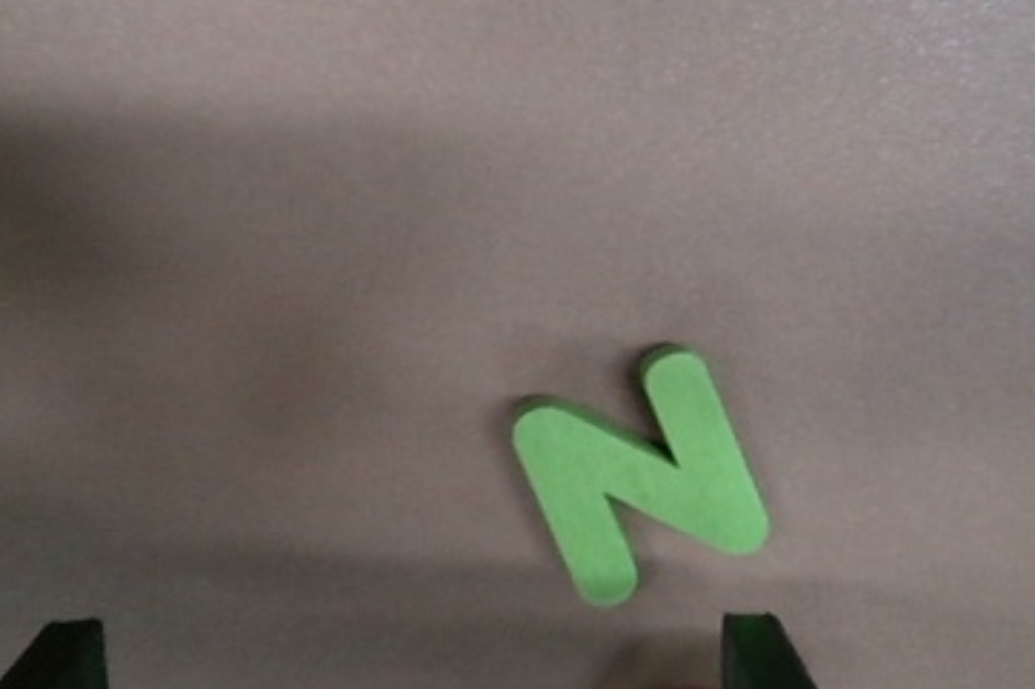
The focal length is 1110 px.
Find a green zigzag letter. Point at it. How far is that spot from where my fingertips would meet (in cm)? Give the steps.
Where the fingertips would meet: pixel (413, 641), depth ≈ 16.4 cm
Green zigzag letter: pixel (584, 464), depth ≈ 16.3 cm
Forward = object depth − fingertip depth = 16.3 − 16.4 = -0.1 cm
Right of the fingertips ≈ 2.5 cm
Down from the fingertips ≈ -2.7 cm
Straight-line distance = √(forward² + right² + down²) = √((-0.1)² + 2.5² + (-2.7)²) = 3.7 cm
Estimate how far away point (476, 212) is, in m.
0.164
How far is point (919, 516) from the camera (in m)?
0.167
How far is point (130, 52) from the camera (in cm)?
16.3
